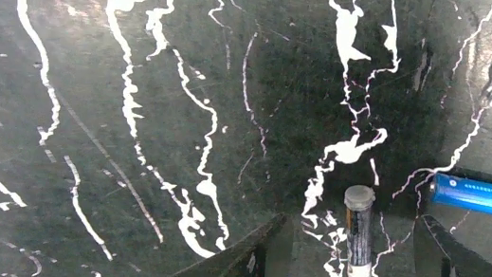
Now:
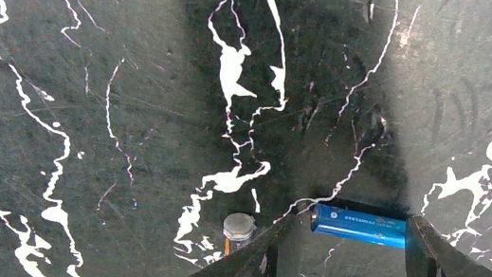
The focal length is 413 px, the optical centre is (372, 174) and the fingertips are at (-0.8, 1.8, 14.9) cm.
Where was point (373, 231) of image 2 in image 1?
out of view
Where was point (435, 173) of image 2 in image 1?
out of view
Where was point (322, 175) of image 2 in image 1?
[439, 142]
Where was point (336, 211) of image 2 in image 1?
[455, 179]
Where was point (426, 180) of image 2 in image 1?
out of view
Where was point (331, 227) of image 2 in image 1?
[452, 198]
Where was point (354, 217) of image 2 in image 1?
[476, 187]
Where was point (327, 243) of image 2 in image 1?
[449, 220]
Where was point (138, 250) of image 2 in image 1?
[272, 224]
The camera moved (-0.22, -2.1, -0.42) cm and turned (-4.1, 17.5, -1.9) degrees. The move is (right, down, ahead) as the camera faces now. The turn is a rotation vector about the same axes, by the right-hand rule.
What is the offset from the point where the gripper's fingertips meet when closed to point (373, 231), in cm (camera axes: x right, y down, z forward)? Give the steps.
Match in image 1: out of view, so can't triangulate
Estimated depth ~ 15.0 cm
Right of the camera = (x - centre x) * depth / focal length = (373 - 372) * 15.0 / 413 = 0.0 cm
Down from the camera = (y - centre y) * depth / focal length = (231 - 174) * 15.0 / 413 = 2.1 cm
From the fingertips = (right, down, depth) - fingertips = (0.0, 2.1, 15.0) - (-0.8, 1.8, 14.9) = (0.8, 0.3, 0.1) cm
Between the fingers? yes
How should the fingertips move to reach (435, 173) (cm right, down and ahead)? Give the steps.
Match in image 1: out of view, so can't triangulate
Estimated depth ~ 15.0 cm
Right of the camera = (x - centre x) * depth / focal length = (435 - 372) * 15.0 / 413 = 2.3 cm
Down from the camera = (y - centre y) * depth / focal length = (173 - 174) * 15.0 / 413 = 0.0 cm
From the fingertips = (right, down, depth) - fingertips = (2.3, 0.0, 15.0) - (-0.8, 1.8, 14.9) = (3.1, -1.8, 0.1) cm
Between the fingers? maybe
